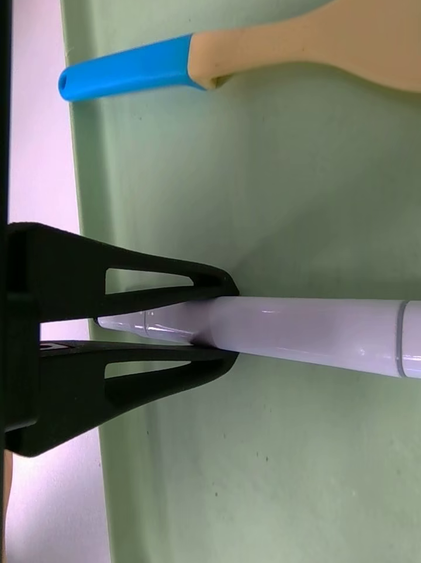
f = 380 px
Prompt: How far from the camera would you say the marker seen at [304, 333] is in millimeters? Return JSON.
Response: {"answer_mm": 98}

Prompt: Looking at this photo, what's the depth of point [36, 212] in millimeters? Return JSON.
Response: {"answer_mm": 225}

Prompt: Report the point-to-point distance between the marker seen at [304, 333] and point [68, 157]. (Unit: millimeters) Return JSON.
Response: {"answer_mm": 162}

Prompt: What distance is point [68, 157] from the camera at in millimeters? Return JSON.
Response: {"answer_mm": 199}

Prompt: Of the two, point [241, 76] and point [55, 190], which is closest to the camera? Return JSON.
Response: {"answer": "point [241, 76]"}

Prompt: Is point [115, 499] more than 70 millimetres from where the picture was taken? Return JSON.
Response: {"answer": true}

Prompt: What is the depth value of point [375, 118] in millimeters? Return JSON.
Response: {"answer_mm": 96}

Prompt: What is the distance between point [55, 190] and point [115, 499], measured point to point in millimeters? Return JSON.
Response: {"answer_mm": 157}

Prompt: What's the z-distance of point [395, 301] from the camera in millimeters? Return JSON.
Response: {"answer_mm": 88}

